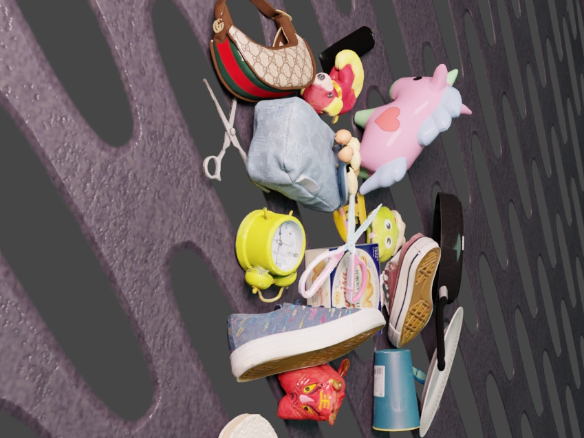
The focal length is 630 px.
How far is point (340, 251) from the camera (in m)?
0.839
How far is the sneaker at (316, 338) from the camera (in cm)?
80.9
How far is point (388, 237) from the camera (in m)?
1.029
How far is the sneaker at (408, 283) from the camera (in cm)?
103.2
